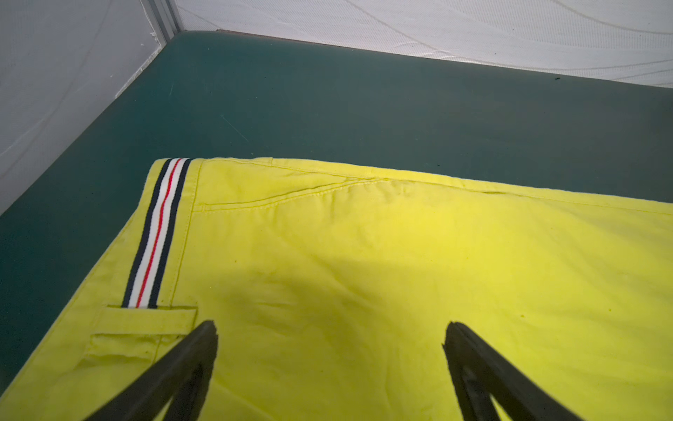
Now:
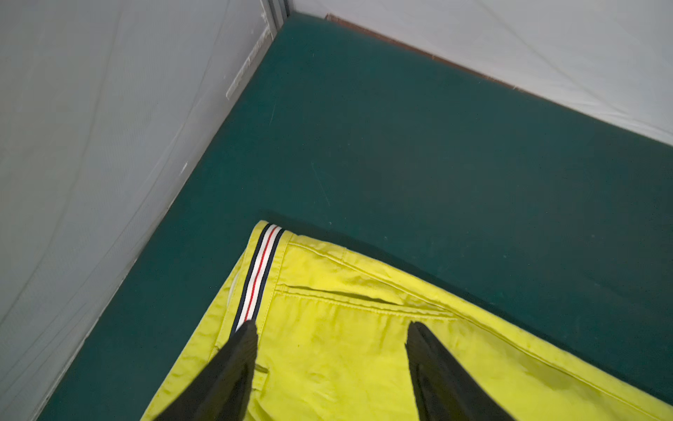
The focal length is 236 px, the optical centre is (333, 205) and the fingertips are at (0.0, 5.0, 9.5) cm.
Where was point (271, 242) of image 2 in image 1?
[180, 166]
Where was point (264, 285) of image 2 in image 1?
[176, 208]
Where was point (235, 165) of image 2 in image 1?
[126, 127]
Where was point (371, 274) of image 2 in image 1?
[304, 170]
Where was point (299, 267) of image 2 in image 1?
[221, 180]
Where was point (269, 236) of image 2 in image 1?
[176, 163]
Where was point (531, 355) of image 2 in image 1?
[470, 190]
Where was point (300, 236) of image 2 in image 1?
[216, 158]
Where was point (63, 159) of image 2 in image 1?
out of view
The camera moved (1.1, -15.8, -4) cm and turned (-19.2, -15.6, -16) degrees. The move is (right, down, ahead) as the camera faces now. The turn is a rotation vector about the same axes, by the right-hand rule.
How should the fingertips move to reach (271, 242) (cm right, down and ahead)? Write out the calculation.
In image 1: (180, 166)
Lens distortion: small
With the camera's turn undone = (180, 166) rotated by (19.2, 15.6, 16) degrees = (272, 53)
Disparity in y = 53 - 242 = -189 px
Pixels from centre = 53 - 205 = -152 px
Depth = (focal length × move down - pixels from centre × move ahead) / disparity = (236 × (-15.8) - (-152) × (-4)) / (-189) = (-3728.8 - 608) / (-189) = -4336.8 / (-189) = 22.9 cm
Right of the camera ≈ -6.0 cm
Down from the camera ≈ 3.4 cm
Offset = (right, down, depth) - fingertips = (-6.0, 3.4, 22.9) - (0.0, 5.0, 9.5) = (-6.0, -1.6, 13.4) cm
Between the fingers? no
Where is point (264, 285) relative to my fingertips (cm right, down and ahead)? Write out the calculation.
In image 1: (176, 208)
Lens distortion: small
With the camera's turn undone = (176, 208) rotated by (19.2, 15.6, 16) degrees = (263, 98)
Disparity in y = 98 - 285 = -187 px
Pixels from centre = 98 - 205 = -107 px
Depth = (focal length × move down - pixels from centre × move ahead) / disparity = (236 × (-15.8) - (-107) × (-4)) / (-187) = (-3728.8 - 428) / (-187) = -4156.8 / (-187) = 22.2 cm
Right of the camera ≈ -6.5 cm
Down from the camera ≈ 7.1 cm
Offset = (right, down, depth) - fingertips = (-6.5, 7.1, 22.2) - (0.0, 5.0, 9.5) = (-6.5, 2.1, 12.7) cm
Between the fingers? no
